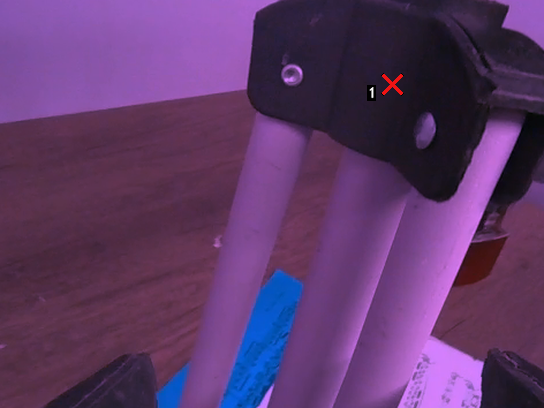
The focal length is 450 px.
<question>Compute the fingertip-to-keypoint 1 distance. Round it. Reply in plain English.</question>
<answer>Looks like 6 cm.</answer>
